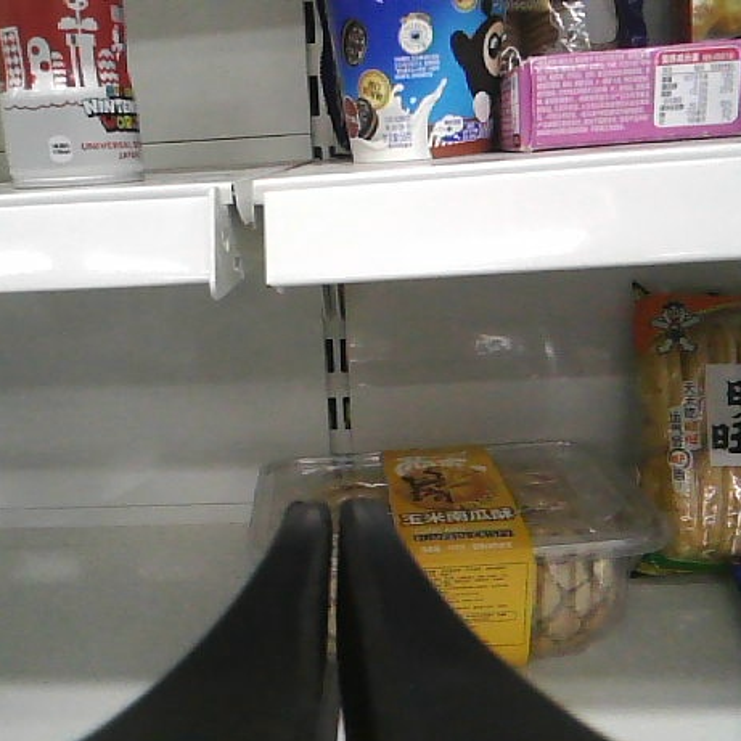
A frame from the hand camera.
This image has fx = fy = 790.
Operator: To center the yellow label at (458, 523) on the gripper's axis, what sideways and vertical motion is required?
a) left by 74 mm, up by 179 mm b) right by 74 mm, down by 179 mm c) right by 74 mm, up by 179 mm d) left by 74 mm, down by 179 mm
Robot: b)
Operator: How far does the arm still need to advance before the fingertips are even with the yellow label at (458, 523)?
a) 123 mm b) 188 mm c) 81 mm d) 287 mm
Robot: d)
